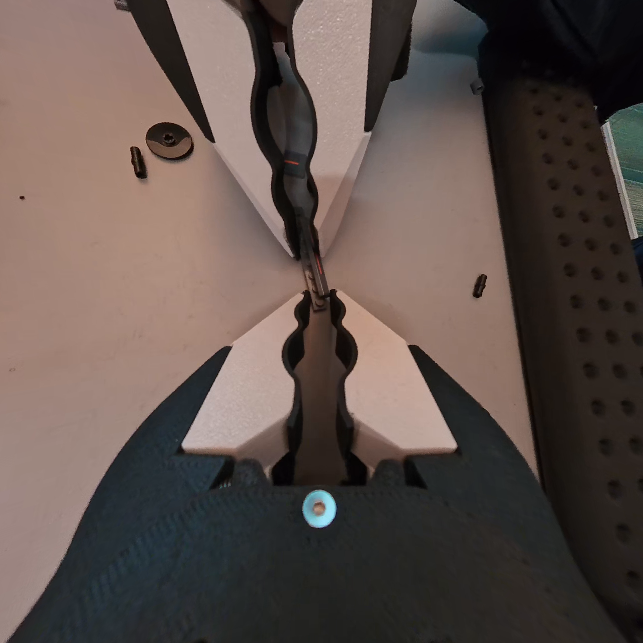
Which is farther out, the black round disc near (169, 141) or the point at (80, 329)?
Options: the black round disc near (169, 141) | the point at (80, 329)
the black round disc near (169, 141)
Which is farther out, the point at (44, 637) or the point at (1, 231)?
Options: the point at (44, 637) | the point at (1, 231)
the point at (1, 231)
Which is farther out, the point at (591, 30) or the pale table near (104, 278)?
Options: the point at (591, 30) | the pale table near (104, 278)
the point at (591, 30)
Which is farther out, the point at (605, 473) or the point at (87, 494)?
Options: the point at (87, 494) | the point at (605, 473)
the point at (605, 473)
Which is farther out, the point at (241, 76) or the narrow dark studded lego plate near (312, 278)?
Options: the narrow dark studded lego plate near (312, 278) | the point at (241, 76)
the narrow dark studded lego plate near (312, 278)
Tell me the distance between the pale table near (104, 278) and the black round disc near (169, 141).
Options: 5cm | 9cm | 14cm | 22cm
9cm
